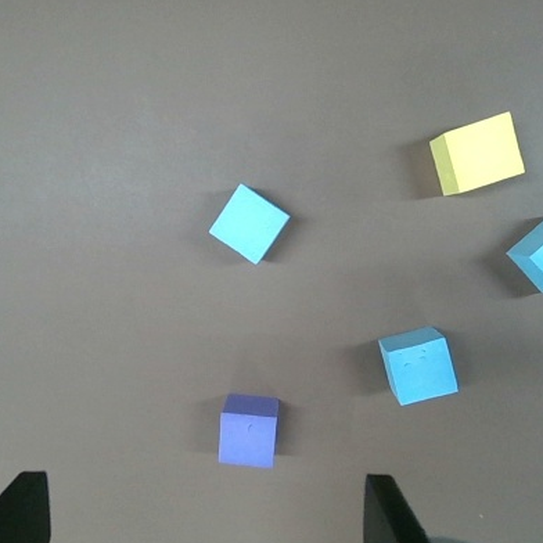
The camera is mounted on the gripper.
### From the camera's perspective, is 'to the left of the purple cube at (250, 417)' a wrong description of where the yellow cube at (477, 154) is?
yes

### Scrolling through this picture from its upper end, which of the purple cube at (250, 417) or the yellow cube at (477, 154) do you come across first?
the yellow cube

